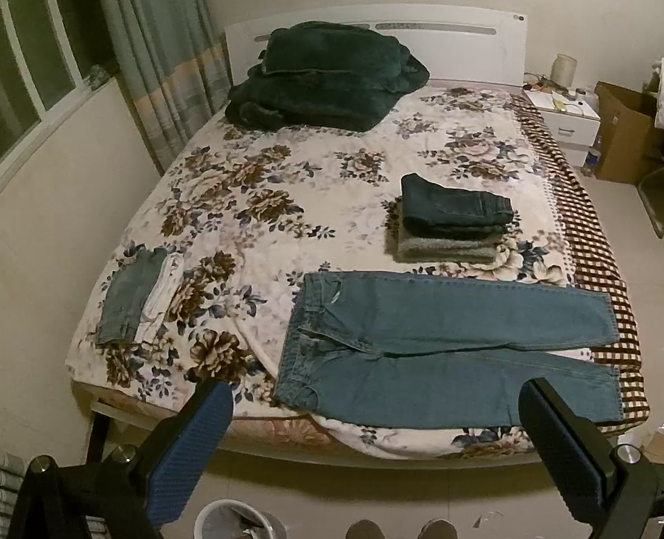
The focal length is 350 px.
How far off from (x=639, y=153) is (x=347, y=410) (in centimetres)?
224.1

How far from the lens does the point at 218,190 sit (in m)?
1.21

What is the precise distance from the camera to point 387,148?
1255mm

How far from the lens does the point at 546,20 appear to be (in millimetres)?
1315

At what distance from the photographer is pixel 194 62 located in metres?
1.58

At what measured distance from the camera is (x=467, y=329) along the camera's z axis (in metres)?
0.74

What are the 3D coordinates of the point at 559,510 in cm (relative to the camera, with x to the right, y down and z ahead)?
(71.6, 80.1, 74.6)

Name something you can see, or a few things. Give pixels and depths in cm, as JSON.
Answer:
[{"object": "bed", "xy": [270, 210], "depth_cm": 110.4}, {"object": "checked strip", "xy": [592, 245], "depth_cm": 82.4}, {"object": "pants", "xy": [445, 347], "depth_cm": 72.0}]

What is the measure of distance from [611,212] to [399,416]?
1825 millimetres

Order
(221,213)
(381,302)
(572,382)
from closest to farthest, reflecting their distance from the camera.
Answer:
(572,382) → (381,302) → (221,213)

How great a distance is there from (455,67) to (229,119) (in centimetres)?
126.2

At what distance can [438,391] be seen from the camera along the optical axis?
66.8 centimetres

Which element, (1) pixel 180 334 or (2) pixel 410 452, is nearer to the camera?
(2) pixel 410 452

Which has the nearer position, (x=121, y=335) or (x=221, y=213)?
(x=121, y=335)

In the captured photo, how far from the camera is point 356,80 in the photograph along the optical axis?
138.7 cm

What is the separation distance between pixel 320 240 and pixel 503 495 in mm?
1010

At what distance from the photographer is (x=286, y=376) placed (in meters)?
0.75

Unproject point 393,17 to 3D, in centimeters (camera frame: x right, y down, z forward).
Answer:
(28.8, -137.9, 150.9)
